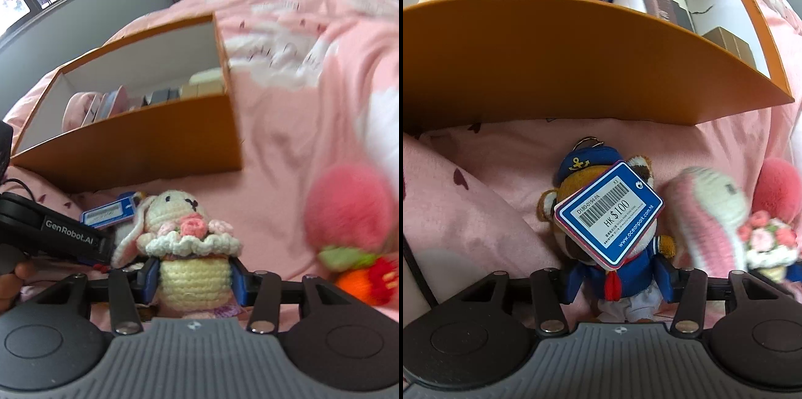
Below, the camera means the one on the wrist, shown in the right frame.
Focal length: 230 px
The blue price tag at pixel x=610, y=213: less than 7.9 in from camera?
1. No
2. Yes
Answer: 2.
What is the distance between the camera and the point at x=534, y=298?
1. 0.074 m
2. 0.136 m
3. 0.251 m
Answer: 1.
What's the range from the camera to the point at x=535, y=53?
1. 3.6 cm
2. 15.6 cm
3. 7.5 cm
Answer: 3.
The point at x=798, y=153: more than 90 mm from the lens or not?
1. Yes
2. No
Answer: 1.
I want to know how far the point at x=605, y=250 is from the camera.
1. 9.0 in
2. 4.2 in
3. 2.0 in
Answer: 2.
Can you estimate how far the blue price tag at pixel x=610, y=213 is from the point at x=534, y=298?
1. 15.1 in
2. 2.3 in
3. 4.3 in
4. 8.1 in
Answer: 2.
